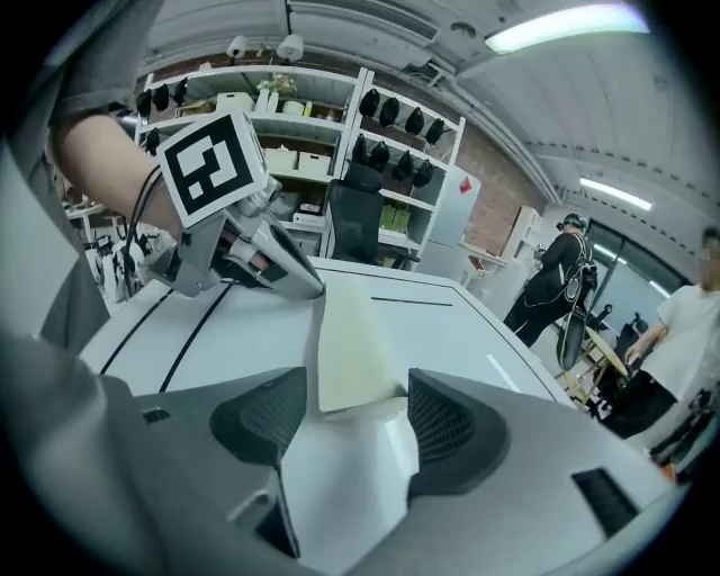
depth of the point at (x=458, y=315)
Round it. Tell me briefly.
Depth: 27 centimetres.
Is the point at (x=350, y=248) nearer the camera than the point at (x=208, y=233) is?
no
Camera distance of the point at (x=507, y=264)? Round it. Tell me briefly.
Roughly 240 centimetres from the viewpoint.
